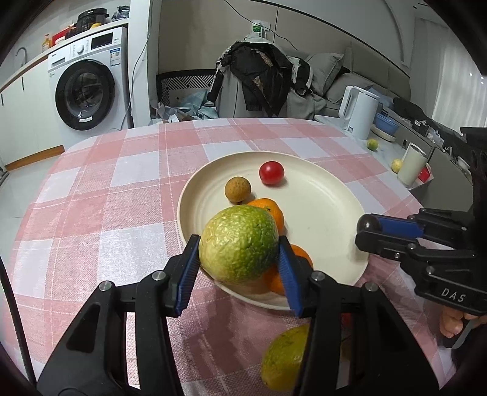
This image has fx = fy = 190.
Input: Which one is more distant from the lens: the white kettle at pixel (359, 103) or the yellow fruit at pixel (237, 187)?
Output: The white kettle.
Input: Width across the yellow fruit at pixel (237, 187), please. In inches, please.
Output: 1.1 inches.
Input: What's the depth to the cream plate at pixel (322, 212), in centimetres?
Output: 20.2 centimetres.
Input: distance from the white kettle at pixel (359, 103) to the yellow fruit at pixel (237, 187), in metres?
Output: 0.758 metres.
